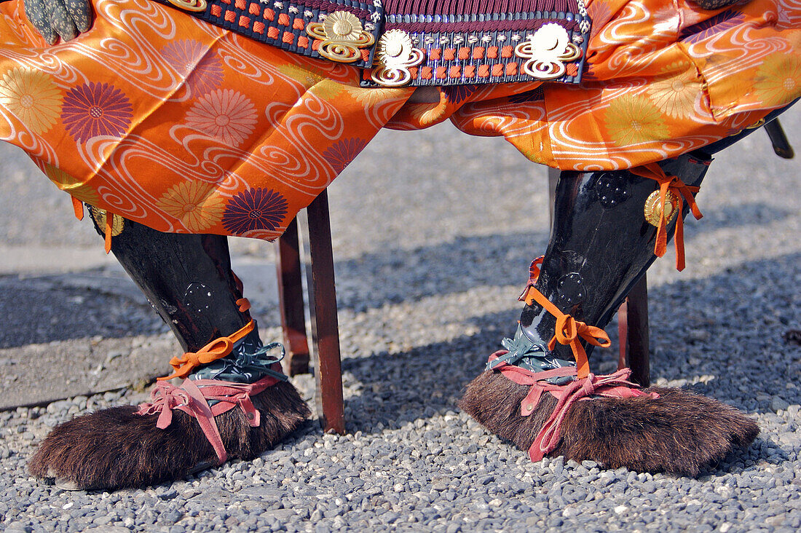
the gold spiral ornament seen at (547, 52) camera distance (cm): 99
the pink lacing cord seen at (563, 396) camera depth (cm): 106
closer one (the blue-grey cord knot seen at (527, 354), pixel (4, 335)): blue-grey cord knot seen at (527, 354)
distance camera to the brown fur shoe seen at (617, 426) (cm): 103
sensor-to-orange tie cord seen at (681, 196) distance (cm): 104
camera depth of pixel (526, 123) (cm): 102
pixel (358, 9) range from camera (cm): 100
